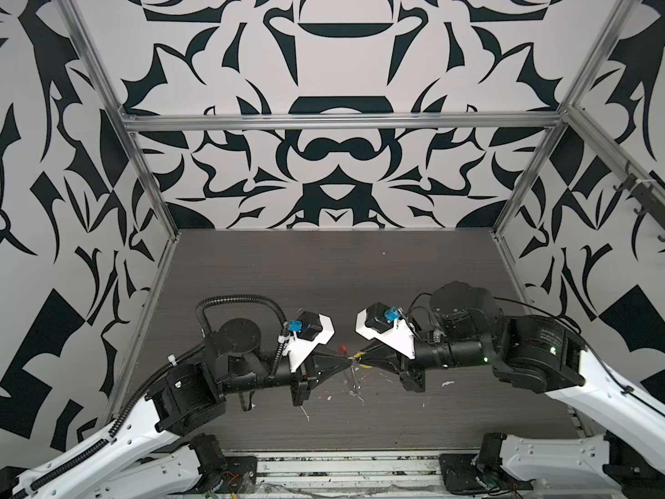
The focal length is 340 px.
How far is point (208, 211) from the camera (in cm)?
121.2
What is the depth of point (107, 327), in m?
0.912
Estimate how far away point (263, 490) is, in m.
0.731
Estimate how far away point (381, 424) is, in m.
0.819
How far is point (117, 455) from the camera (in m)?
0.429
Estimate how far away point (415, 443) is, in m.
0.793
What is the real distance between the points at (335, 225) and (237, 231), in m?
0.357
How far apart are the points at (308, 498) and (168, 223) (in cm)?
95.6
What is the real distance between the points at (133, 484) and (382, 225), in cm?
102.5
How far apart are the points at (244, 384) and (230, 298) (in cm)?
17.5
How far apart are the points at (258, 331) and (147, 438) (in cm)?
18.7
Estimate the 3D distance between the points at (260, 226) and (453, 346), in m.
0.929
